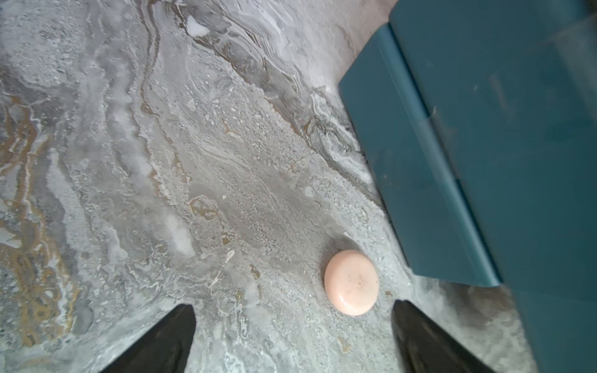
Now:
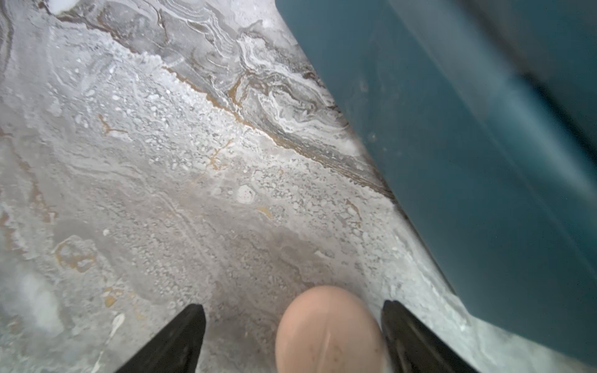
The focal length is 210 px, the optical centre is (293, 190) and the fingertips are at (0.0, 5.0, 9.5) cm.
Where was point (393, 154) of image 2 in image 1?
[395, 187]
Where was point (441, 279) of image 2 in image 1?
[403, 257]
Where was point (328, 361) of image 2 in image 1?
[356, 284]
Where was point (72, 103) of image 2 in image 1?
[203, 105]
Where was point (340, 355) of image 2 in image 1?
[361, 281]
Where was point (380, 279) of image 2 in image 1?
[374, 253]
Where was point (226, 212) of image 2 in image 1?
[298, 200]
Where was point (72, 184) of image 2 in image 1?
[202, 161]
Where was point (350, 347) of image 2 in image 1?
[366, 278]
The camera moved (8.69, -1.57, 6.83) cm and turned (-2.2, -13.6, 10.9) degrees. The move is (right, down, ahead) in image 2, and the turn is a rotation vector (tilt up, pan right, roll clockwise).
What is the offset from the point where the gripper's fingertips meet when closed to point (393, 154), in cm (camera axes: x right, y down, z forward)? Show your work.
Same point in image 1: (395, 187)
Lens distortion: small
Corrected for the turn = (395, 187) rotated by (2.2, 13.6, -10.9) degrees = (462, 150)
Parallax in x = 462 - 393 = 69 px
Pixels from centre = 462 - 293 = 169 px
Depth = (focal length * move right - pixels from centre * move ahead) / parallax = (210 * 8.69 - 169 * 6.83) / 69 = (1824.9 - 1154.27) / 69 = 670.63 / 69 = 9.7 cm
Right of the camera = (x - centre x) * depth / focal length = (393 - 293) * 9.7 / 210 = 4.6 cm
Down from the camera = (y - centre y) * depth / focal length = (154 - 190) * 9.7 / 210 = -1.7 cm
From the fingertips = (right, down, depth) - fingertips = (4.6, -1.7, 9.7) - (0.0, 5.0, 9.5) = (4.6, -6.7, 0.2) cm
Would closing now pinch that exact spot? no
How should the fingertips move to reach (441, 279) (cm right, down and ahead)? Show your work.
Same point in image 1: (403, 257)
Lens distortion: small
Corrected for the turn = (403, 257) rotated by (2.2, 13.6, -10.9) degrees = (488, 229)
Parallax in y = 229 - 279 = -50 px
Pixels from centre = 229 - 190 = 39 px
Depth = (focal length * move down - pixels from centre * move ahead) / parallax = (210 * (-1.57) - 39 * 6.83) / (-50) = (-329.7 - 266.37) / (-50) = -596.07 / (-50) = 11.9 cm
Right of the camera ~ 8.5 cm
Down from the camera ~ 4.7 cm
From the fingertips = (right, down, depth) - fingertips = (8.5, 4.7, 11.9) - (0.0, 5.0, 9.5) = (8.5, -0.3, 2.4) cm
Would closing now pinch that exact spot? no
